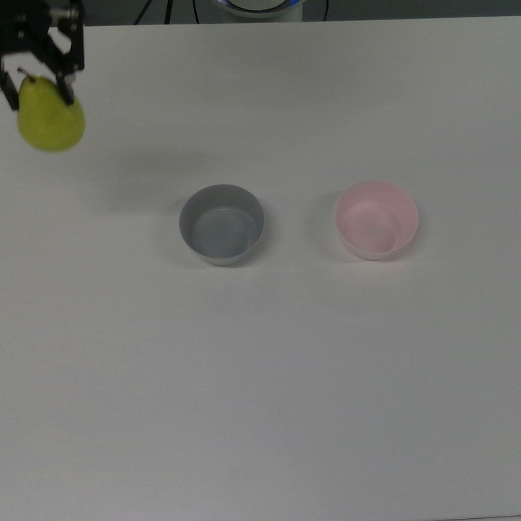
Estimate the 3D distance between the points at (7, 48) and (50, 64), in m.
0.040
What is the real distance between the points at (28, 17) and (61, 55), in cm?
6.4
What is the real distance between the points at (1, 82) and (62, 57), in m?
0.067
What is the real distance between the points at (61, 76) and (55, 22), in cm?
6.0
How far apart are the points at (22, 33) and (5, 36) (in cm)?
2.1
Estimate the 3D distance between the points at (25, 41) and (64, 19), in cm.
4.1
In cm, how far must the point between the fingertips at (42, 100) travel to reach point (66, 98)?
3.2
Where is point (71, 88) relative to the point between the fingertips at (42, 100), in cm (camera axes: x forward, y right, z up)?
-1.5, 3.7, 0.9
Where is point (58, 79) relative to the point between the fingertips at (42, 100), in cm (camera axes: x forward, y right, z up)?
-3.2, 3.1, 1.3
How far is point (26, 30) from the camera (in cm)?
60.3
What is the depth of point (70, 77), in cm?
67.5
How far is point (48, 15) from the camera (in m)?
0.603
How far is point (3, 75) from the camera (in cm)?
65.8
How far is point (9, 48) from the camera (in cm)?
62.1
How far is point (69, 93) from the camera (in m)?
0.683
